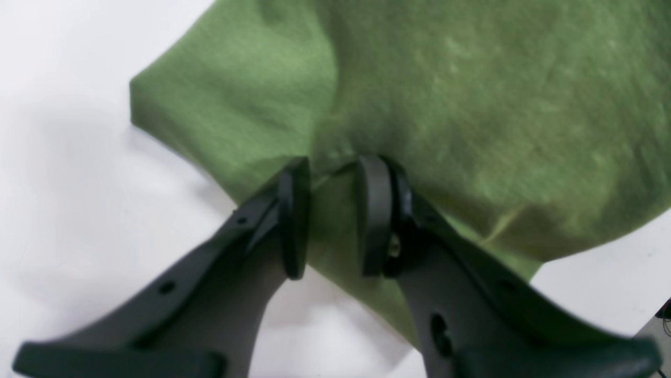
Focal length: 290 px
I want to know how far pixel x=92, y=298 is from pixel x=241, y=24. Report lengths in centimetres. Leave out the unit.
17.4
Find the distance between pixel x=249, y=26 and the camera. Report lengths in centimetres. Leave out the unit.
12.2
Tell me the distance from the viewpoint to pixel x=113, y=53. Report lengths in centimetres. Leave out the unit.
13.0
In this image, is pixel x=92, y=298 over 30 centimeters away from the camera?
no
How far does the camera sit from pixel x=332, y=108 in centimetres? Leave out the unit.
12.1
